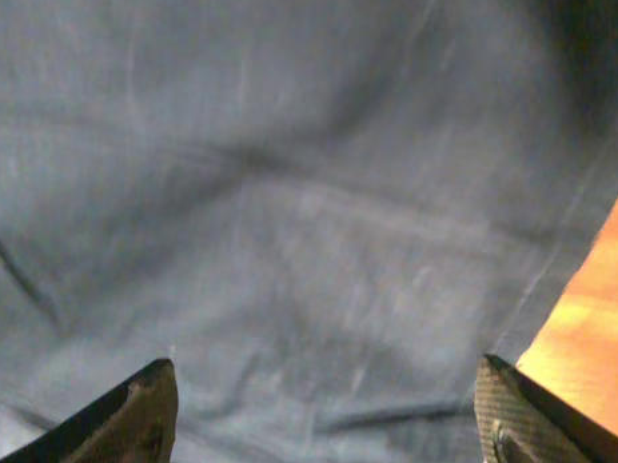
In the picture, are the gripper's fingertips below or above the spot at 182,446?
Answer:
Above.
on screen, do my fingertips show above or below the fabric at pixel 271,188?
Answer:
Below.
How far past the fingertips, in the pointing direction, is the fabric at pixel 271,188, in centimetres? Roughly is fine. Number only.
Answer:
8
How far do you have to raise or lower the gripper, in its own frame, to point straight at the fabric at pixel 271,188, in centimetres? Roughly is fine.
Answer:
2 up
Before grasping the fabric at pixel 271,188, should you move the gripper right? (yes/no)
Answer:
No.
